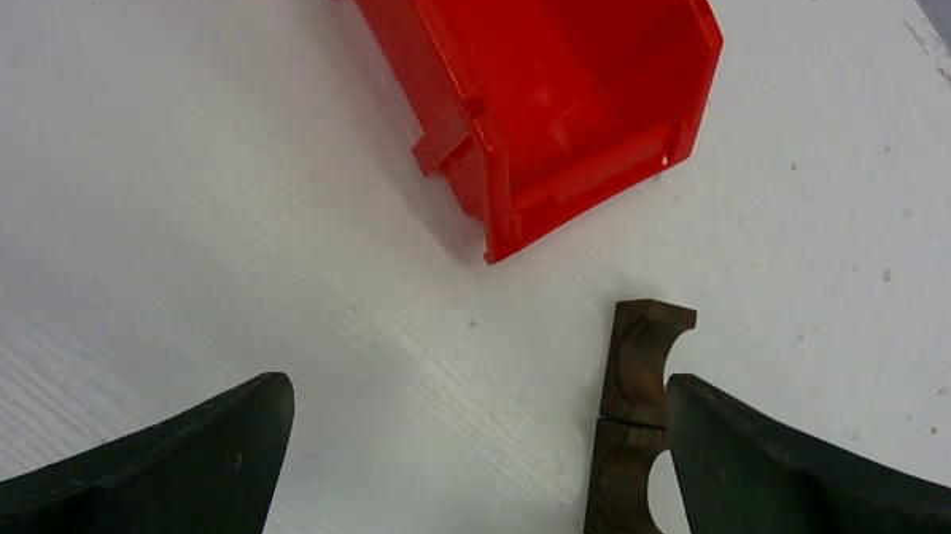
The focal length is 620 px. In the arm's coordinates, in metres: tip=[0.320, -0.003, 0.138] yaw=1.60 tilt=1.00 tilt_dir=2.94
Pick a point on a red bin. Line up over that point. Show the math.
Red bin: at (551, 51)
Spot straight below the gripper: (378, 402)
Error right in the picture ~ 0.079 m
Error up in the picture ~ 0.176 m
Picture right, in the arm's axes = (cos(yaw), sin(yaw)) = (cos(1.60), sin(1.60)) = (-0.029, 1.000)
Picture up, in the arm's axes = (-sin(yaw), cos(yaw)) = (-1.000, -0.029)
Move = error right * picture right + error up * picture up = 0.079 * (-0.029, 1.000) + 0.176 * (-1.000, -0.029) = (-0.178, 0.074) m
New position = tip + move = (0.320, -0.003) + (-0.178, 0.074) = (0.142, 0.071) m
Distance to move = sqrt((-0.178)**2 + 0.074**2) = 0.193 m
Already lined up (within 0.02 m)? 0.193 >= 0.02, so no
